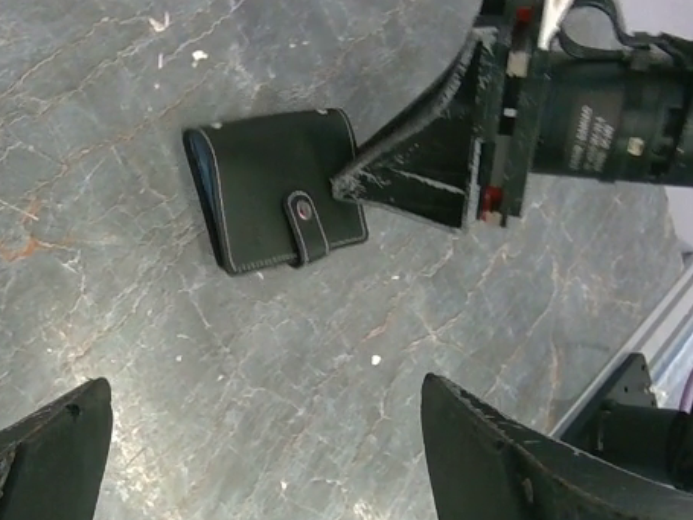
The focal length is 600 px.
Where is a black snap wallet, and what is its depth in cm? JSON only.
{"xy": [265, 170], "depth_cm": 31.3}
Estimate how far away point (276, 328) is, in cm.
33.3
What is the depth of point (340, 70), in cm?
36.5
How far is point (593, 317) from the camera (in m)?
0.538
